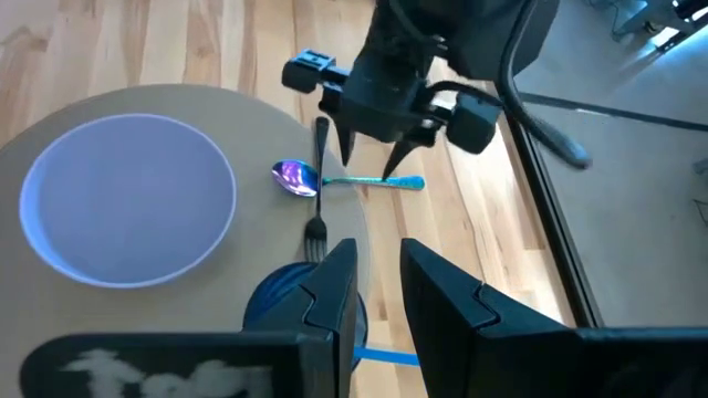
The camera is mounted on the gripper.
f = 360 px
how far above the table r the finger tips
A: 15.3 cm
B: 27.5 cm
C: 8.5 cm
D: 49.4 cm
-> B
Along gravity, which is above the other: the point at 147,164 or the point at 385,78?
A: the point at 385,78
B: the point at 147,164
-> A
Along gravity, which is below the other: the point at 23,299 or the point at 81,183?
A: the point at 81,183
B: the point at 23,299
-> B
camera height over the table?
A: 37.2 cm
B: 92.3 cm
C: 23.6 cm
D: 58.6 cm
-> A
